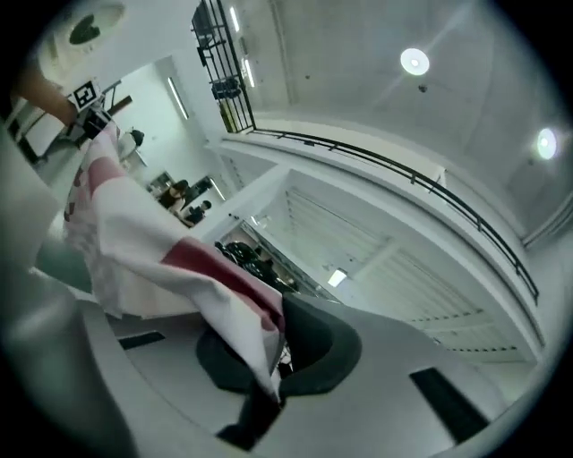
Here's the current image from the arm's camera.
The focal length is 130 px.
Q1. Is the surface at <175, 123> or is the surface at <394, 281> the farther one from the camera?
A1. surface at <175, 123>

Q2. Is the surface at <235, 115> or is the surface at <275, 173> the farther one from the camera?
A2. surface at <235, 115>

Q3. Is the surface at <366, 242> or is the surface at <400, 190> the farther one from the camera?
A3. surface at <366, 242>

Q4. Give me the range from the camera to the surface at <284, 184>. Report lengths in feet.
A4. 5.3

